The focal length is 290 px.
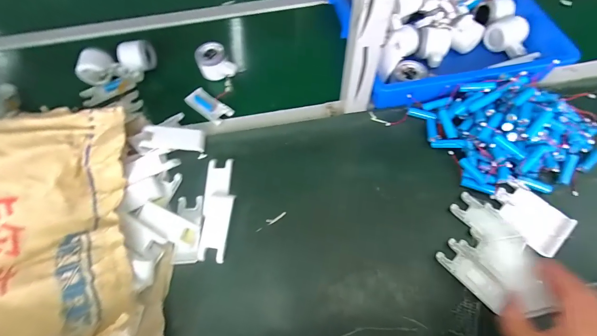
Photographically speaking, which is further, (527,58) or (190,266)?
(527,58)

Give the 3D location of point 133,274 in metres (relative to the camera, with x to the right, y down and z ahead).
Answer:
(-0.235, 0.152, 0.415)

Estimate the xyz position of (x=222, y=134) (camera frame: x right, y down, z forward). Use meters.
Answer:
(-0.141, -0.062, 0.544)

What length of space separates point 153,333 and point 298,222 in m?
0.250

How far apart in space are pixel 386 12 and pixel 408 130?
21.9 centimetres

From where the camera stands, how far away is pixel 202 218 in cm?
46.7

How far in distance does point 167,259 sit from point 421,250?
38.9 centimetres

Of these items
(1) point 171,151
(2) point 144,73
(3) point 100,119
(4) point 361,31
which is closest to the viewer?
(4) point 361,31

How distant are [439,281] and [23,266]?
60.3cm

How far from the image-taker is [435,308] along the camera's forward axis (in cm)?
40.4

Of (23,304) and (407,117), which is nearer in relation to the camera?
(23,304)

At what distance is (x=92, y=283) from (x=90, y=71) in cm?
42.9

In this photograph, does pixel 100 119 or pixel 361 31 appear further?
pixel 100 119

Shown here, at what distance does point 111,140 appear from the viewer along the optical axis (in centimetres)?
45.0

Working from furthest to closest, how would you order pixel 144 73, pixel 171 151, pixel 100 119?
pixel 144 73 > pixel 171 151 > pixel 100 119

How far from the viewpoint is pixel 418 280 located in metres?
0.423

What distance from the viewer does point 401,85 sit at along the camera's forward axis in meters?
0.501

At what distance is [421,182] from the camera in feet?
1.611

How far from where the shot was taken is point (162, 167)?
505mm

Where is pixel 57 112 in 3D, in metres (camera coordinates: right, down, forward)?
(-0.371, -0.085, 0.448)

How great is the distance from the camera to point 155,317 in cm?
40.5

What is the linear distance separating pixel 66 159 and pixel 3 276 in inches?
7.07

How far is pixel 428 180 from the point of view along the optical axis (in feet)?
1.605
